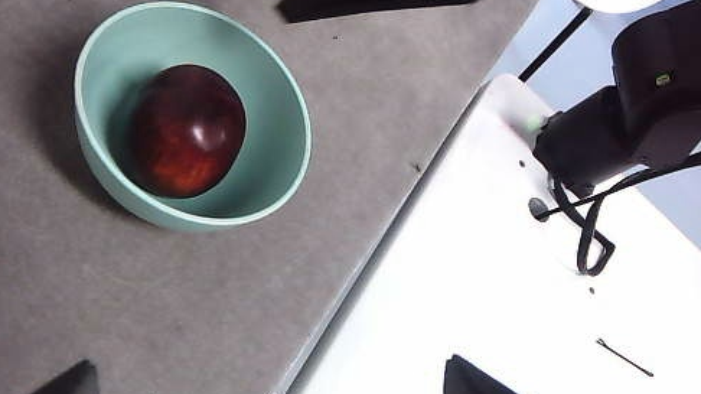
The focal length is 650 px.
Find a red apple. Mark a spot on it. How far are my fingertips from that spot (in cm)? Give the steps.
Where the fingertips would meet: pixel (278, 376), depth ≈ 12.3 cm
Red apple: pixel (191, 117), depth ≈ 30.8 cm
Ahead = object depth - fingertip depth = 30.8 - 12.3 = 18.5 cm
Right of the fingertips ≈ -4.0 cm
Down from the fingertips ≈ -7.7 cm
Distance = √(ahead² + right² + down²) = √(18.5² + (-4.0)² + (-7.7)²) = 20.4 cm
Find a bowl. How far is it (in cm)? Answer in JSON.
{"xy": [155, 36], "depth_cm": 34.1}
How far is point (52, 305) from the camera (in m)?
0.30
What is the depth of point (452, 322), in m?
0.41
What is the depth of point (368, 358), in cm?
37.5
